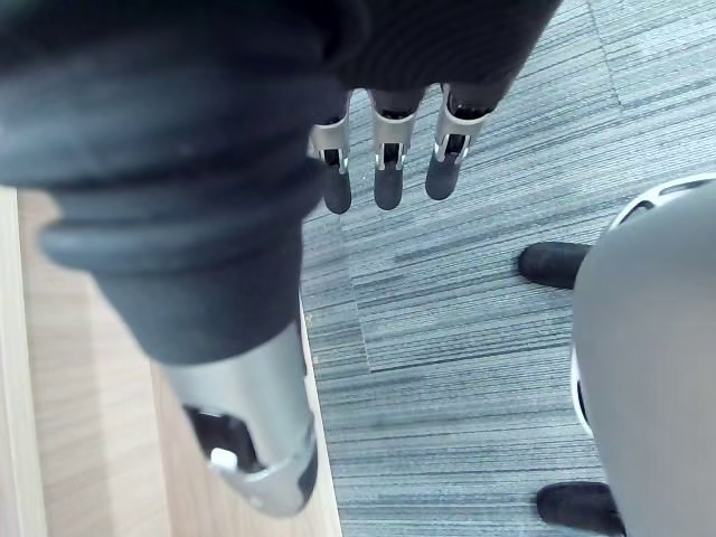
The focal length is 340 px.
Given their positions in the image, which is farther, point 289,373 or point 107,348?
point 107,348

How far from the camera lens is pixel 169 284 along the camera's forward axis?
0.150 ft

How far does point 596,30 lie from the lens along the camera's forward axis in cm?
50.5

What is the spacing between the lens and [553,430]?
1.677 feet

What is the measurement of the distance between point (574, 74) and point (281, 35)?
25.81 inches

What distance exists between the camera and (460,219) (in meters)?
0.57

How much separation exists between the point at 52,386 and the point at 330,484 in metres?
0.51

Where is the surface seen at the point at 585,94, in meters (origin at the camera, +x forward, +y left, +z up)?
(0.509, -0.359, 0.283)

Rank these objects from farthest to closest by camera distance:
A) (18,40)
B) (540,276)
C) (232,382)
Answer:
1. (540,276)
2. (232,382)
3. (18,40)

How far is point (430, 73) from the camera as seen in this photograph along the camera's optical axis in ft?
0.22

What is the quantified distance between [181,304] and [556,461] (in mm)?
630

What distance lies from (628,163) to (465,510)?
1.933 ft

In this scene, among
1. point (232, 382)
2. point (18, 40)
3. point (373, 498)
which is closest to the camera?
point (18, 40)

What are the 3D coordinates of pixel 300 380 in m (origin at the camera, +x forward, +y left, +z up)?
(0.066, 0.009, -0.019)

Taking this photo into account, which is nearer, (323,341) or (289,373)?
(289,373)

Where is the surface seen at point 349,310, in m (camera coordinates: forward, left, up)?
(0.646, -0.003, -0.056)

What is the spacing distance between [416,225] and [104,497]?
727 millimetres

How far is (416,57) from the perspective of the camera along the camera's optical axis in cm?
6.1

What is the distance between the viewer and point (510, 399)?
0.53m

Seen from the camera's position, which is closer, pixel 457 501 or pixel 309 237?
pixel 457 501

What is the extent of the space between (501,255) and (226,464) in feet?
1.84

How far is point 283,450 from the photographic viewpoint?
66 mm

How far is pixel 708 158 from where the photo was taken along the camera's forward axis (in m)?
0.45
